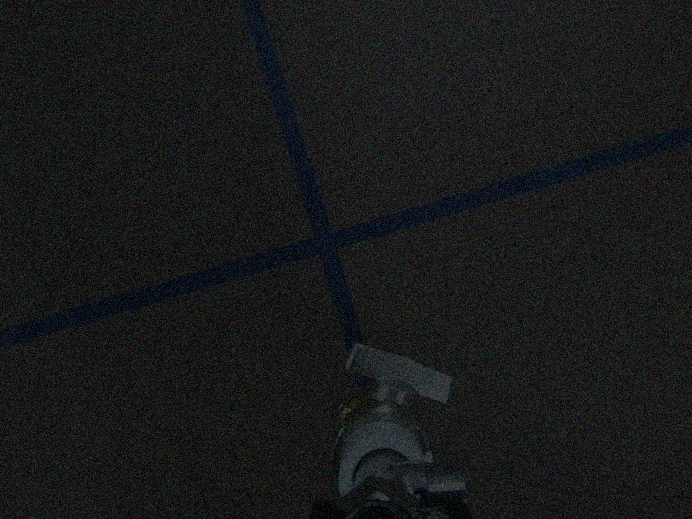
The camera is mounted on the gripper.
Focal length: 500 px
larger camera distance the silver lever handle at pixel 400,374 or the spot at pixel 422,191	spot at pixel 422,191
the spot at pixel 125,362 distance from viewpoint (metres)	0.28
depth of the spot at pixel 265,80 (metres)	0.29
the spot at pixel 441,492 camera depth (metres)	0.16
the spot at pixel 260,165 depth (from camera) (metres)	0.29
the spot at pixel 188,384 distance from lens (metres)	0.28
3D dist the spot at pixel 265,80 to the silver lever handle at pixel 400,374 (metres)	0.18
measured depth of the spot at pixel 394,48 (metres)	0.28
